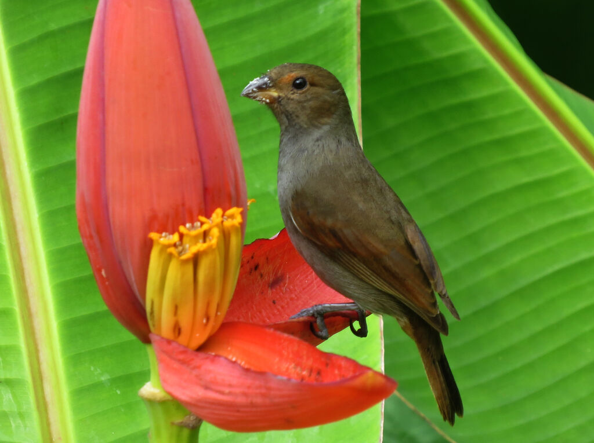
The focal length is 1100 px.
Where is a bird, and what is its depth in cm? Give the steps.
Position in the image: (354, 220)
Edges: (274, 69), (458, 416)
Size in pixels = √((458 − 274)² + (416 − 69)²) = 393 px
True size ≈ 12.7 cm
Distance = focal length × true size / size in pixels = 1100 × 12.7 / 393 = 35.5 cm
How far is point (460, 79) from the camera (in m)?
0.422
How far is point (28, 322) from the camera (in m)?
0.324
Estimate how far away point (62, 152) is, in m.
0.342
